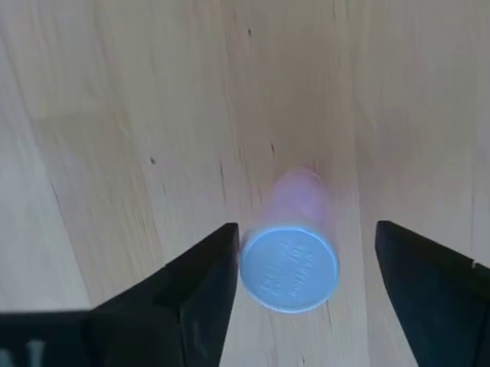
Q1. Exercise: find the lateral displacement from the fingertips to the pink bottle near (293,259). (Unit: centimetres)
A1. 0.7 cm left or so.

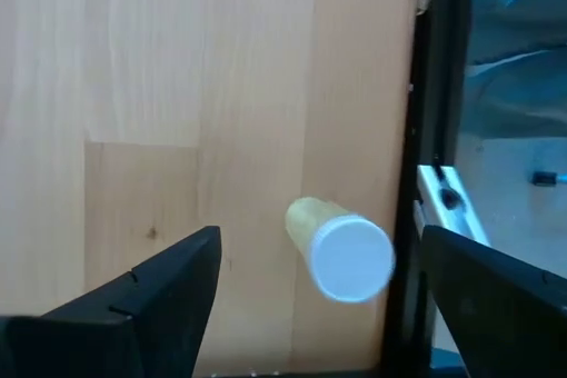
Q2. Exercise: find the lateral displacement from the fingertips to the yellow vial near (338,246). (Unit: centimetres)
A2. 0.6 cm right or so.

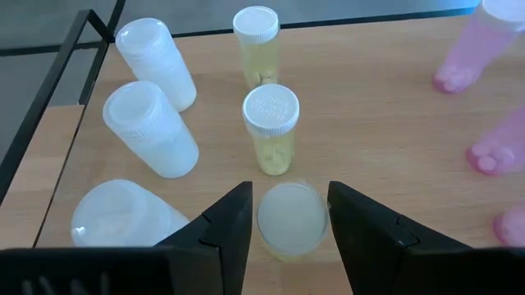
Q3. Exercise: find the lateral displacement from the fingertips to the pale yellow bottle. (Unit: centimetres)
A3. 0.1 cm left or so.

